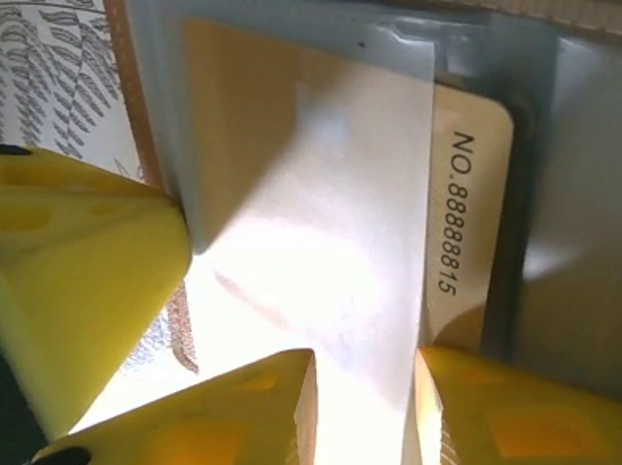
Q: What's the move from fingertips to the tan-orange credit card, per gripper axis?
[a] 12 millimetres to the right, 29 millimetres up, 1 millimetre back
[b] 12 millimetres to the right, 29 millimetres down, 1 millimetre back
A: [a]
